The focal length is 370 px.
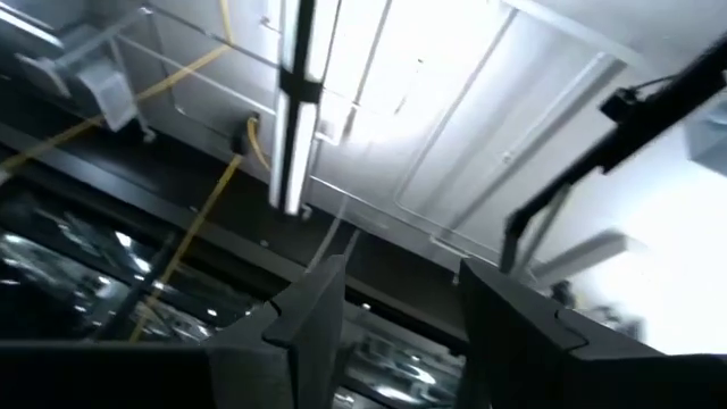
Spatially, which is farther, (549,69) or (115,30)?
(115,30)

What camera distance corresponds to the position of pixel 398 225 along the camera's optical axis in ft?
8.862

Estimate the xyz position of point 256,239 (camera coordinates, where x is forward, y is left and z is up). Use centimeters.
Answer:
(294.5, 88.9, -24.9)

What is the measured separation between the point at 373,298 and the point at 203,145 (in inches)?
70.56

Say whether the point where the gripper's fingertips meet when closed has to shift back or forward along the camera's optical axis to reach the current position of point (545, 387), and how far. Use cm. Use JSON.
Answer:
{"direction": "back", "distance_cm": 4.6}

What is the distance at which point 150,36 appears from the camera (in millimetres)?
2024

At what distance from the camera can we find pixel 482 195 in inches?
82.94

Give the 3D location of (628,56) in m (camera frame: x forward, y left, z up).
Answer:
(1.241, -0.894, 0.519)

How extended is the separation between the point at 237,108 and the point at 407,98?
3.820 ft

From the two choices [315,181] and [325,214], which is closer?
[315,181]

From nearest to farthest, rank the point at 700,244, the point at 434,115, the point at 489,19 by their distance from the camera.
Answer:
the point at 489,19
the point at 434,115
the point at 700,244

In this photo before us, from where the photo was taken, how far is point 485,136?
174.0cm

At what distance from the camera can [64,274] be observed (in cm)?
305.5

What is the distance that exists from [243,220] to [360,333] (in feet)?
4.804

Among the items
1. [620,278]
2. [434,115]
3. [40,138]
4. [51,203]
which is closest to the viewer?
[434,115]

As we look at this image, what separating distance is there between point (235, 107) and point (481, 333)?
8.045 ft

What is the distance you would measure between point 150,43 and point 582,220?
8.648ft

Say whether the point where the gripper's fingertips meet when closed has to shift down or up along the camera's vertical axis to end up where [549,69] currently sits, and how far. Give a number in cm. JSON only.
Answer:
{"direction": "up", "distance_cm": 53.7}

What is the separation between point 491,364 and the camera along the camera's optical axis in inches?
3.31

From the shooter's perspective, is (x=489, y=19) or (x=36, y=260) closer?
(x=489, y=19)

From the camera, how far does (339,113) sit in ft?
6.389

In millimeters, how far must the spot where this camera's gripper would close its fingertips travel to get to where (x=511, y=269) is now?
924

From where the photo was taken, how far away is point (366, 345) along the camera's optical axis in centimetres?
337.9

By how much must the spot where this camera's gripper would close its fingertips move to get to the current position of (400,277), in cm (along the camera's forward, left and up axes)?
(293.6, -26.6, -55.7)

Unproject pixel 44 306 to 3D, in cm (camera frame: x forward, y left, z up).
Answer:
(300.2, 266.0, -81.0)

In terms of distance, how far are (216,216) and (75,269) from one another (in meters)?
1.339

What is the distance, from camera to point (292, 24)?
1.125 metres
